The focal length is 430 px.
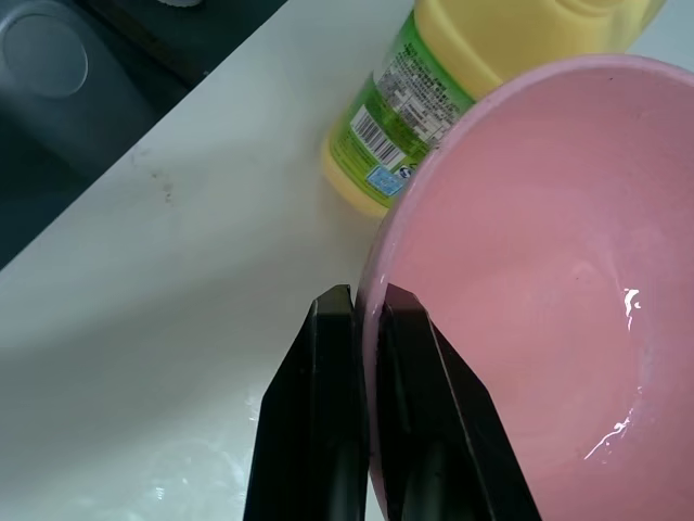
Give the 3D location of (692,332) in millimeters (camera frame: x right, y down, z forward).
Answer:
(120, 25, 144)

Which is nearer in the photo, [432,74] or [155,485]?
[432,74]

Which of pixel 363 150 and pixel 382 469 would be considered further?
pixel 363 150

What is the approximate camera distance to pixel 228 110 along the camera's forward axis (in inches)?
9.75

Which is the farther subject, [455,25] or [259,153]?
[259,153]

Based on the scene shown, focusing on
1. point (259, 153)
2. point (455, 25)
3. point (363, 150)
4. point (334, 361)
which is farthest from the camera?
point (259, 153)

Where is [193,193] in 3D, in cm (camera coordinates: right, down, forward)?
(-8.1, -3.6, 23.5)

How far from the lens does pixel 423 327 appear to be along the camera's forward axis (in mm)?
73

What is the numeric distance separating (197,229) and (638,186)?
0.654 feet

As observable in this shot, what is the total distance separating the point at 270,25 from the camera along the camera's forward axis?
0.877ft

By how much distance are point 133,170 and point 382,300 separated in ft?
0.635

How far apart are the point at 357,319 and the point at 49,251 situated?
0.634ft

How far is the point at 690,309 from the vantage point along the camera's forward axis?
14.4 centimetres

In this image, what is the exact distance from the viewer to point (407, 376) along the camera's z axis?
6.5cm

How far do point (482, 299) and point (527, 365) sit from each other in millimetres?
28

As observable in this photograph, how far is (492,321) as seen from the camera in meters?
0.135

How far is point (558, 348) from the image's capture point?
14.2 cm

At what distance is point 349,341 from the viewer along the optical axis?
7.0 cm

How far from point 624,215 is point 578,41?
0.057 meters

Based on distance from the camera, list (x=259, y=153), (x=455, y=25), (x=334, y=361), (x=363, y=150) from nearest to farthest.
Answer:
1. (x=334, y=361)
2. (x=455, y=25)
3. (x=363, y=150)
4. (x=259, y=153)

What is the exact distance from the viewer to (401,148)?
184 mm

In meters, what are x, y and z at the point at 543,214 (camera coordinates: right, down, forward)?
(0.064, -0.014, 0.135)
